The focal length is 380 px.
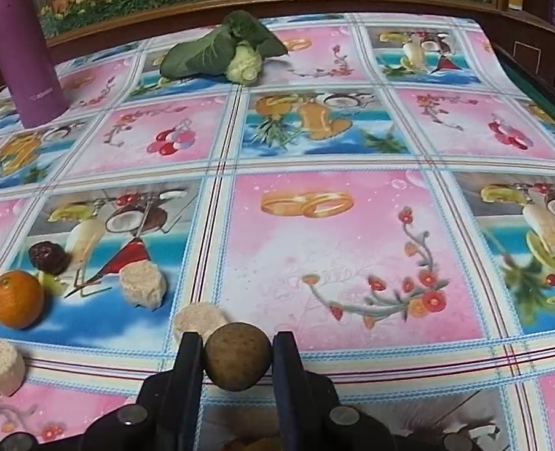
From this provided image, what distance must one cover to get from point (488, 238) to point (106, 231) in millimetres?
226

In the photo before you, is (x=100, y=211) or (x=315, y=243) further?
(x=100, y=211)

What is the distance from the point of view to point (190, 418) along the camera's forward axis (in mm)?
78

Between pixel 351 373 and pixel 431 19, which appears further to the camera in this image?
pixel 431 19

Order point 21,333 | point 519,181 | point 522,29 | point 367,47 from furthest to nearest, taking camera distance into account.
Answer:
point 522,29 > point 367,47 > point 519,181 > point 21,333

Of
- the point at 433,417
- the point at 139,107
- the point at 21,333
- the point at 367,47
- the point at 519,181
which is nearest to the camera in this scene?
the point at 433,417

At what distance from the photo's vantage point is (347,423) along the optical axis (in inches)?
2.95

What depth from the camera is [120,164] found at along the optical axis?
275 mm

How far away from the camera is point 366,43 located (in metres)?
0.422

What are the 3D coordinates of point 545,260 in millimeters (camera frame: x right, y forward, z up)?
(154, 176, -17)

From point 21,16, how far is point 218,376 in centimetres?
42.2

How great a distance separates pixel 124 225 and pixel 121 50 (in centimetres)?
39.4

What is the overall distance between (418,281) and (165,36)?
1.620ft

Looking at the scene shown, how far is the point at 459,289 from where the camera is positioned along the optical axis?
0.168 m

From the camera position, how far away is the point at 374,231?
20.1 centimetres

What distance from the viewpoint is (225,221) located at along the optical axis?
0.214m

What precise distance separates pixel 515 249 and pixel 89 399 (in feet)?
0.755

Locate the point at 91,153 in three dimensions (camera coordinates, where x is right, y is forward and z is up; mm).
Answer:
(-161, 299, 65)

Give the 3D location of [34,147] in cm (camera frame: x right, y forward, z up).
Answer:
(-25.0, 33.0, 8.7)

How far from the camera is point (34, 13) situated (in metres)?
0.311

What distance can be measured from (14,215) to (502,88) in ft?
1.650

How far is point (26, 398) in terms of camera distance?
0.433ft

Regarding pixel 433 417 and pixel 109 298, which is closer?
pixel 433 417
